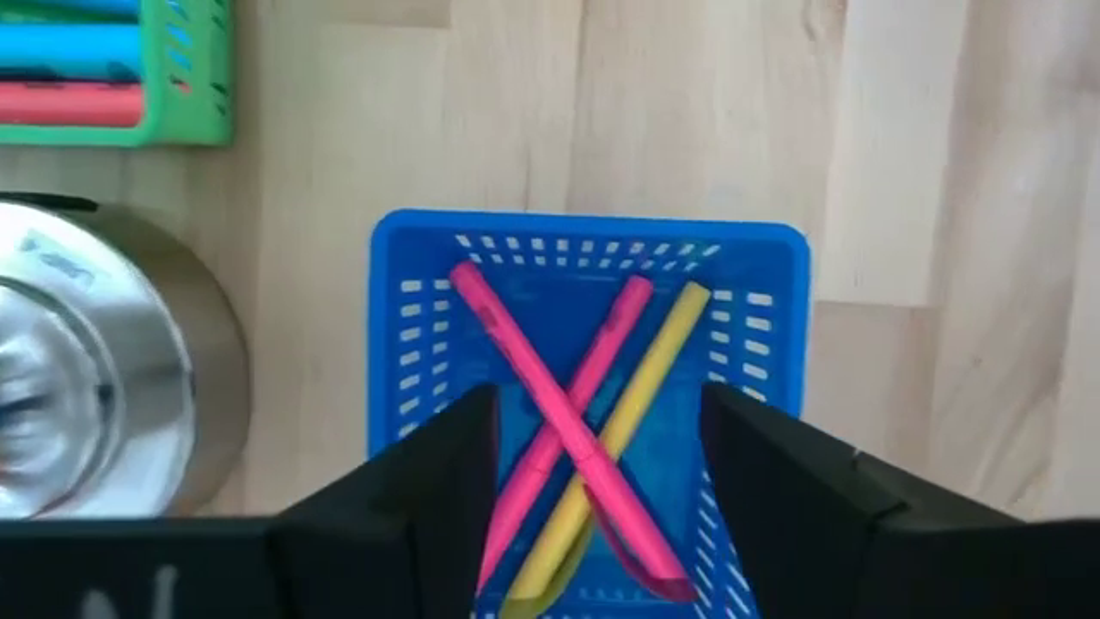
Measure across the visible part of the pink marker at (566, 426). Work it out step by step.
Physical size ≈ 12.5 cm
Edge pixels: (457, 266), (671, 580)
Apparent size = √((671 - 457)² + (580 - 266)²) = 380 px
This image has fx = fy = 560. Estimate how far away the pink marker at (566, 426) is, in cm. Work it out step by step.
Distance = focal length · physical size / apparent size = 560 · 12.5 / 380 = 18.4 cm
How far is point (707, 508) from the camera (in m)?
0.193
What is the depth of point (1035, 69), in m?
0.192
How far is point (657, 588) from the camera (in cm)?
18.6
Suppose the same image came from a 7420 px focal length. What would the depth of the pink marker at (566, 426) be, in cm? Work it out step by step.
Distance = focal length · physical size / apparent size = 7420 · 12.5 / 380 = 244.1 cm
